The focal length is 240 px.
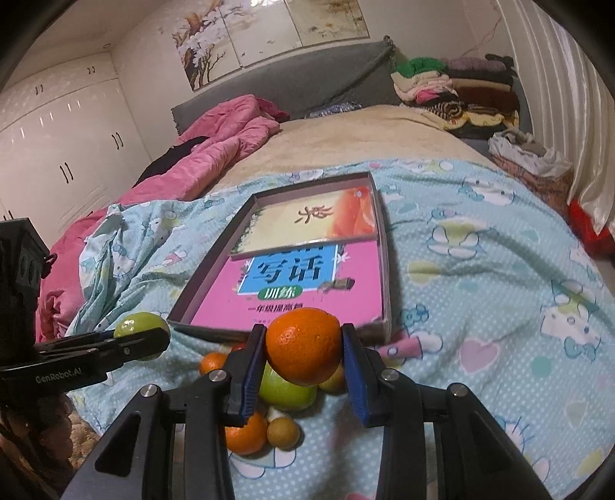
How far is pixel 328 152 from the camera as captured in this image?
2.074 ft

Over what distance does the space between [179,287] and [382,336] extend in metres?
0.31

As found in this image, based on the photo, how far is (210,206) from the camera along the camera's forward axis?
523 mm

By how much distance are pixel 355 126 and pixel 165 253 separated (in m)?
0.86

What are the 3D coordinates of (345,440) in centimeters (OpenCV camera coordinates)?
(2.8, 11.9, 13.2)

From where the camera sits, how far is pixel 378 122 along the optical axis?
838 millimetres

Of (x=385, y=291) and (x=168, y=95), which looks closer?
(x=385, y=291)

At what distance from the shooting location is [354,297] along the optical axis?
213mm

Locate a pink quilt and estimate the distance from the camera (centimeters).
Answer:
(215, 150), 79.2 centimeters

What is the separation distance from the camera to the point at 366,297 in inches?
8.23

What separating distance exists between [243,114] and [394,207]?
1537 millimetres

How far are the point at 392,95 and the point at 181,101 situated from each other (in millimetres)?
2070

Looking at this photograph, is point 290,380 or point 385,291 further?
point 385,291

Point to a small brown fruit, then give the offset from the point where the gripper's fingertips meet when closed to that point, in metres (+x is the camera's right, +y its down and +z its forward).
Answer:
[283,433], offset (-0.016, 0.082, 0.012)

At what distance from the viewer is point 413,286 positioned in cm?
20.6

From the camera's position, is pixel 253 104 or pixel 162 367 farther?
pixel 253 104

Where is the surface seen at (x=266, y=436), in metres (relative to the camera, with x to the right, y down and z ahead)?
(-0.029, 0.125, 0.144)

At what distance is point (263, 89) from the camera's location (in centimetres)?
157.9

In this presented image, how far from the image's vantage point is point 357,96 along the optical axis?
1.49 m
